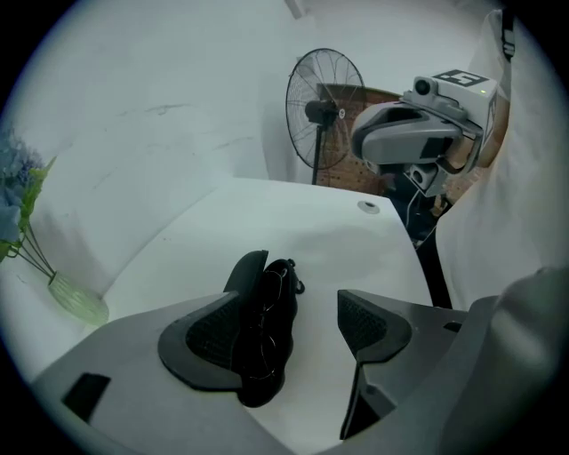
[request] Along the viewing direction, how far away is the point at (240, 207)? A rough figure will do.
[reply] As far as I can tell, the point at (240, 207) is 348 millimetres from the camera.
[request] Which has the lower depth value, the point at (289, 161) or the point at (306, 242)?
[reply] Between the point at (289, 161) and the point at (306, 242), the one closer to the camera is the point at (306, 242).
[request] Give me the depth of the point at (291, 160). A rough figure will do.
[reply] The point at (291, 160) appears at a camera distance of 1194 millimetres.
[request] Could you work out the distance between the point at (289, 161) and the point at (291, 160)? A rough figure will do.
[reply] The point at (291, 160) lies at a distance from the point at (289, 161) of about 66 millimetres.
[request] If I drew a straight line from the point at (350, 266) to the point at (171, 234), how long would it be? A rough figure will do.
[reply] Straight-line distance, the point at (350, 266) to the point at (171, 234): 399 millimetres.
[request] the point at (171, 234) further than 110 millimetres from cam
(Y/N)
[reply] Y.
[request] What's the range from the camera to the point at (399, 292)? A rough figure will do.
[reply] Seen from the camera, the point at (399, 292) lies at a depth of 167 millimetres.
